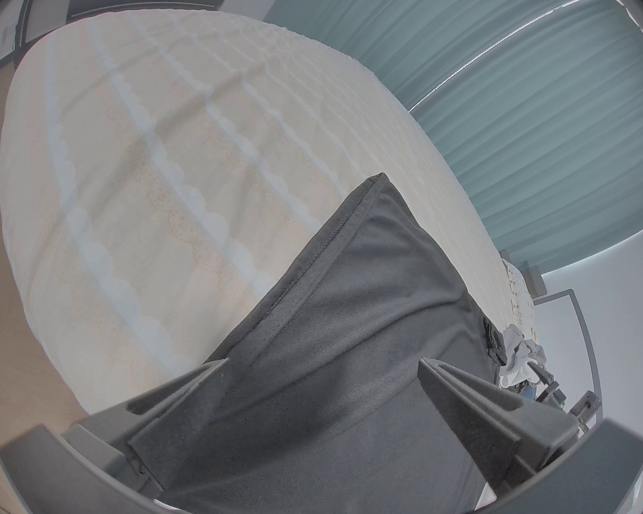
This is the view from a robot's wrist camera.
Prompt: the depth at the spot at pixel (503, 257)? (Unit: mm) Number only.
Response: 1282

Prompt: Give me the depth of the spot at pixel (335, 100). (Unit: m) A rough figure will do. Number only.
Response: 0.36

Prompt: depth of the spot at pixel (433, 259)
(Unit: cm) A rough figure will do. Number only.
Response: 30

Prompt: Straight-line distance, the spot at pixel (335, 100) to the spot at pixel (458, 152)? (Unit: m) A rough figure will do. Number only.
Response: 1.33

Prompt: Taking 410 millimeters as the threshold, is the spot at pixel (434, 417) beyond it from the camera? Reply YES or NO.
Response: NO.

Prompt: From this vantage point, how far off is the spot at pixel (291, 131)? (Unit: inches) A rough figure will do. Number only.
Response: 9

